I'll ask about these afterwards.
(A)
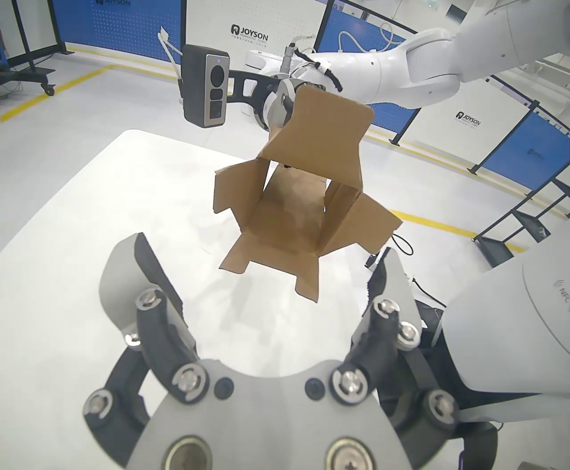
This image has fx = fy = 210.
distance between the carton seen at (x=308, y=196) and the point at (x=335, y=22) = 2.88 m
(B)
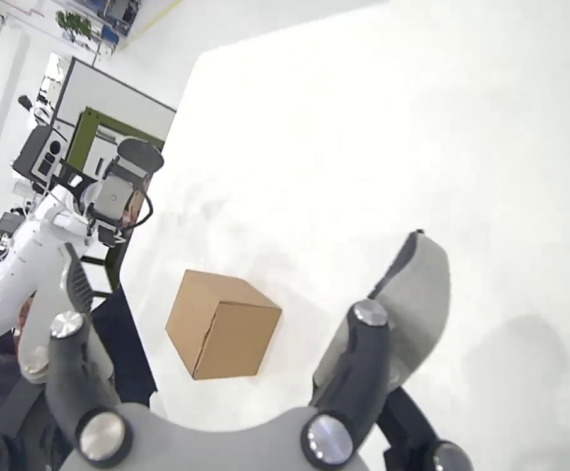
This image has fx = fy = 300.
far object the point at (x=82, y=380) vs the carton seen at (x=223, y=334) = the carton seen at (x=223, y=334)
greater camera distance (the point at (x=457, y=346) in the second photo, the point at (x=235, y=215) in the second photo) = the point at (x=235, y=215) in the second photo
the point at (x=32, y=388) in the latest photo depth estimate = 0.07 m
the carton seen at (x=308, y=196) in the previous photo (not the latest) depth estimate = 0.26 m
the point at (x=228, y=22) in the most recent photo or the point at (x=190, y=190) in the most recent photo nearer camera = the point at (x=190, y=190) in the most recent photo
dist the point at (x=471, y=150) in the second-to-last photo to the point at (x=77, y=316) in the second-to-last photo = 4.35 m
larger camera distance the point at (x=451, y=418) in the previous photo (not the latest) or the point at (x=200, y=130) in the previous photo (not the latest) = the point at (x=200, y=130) in the previous photo (not the latest)
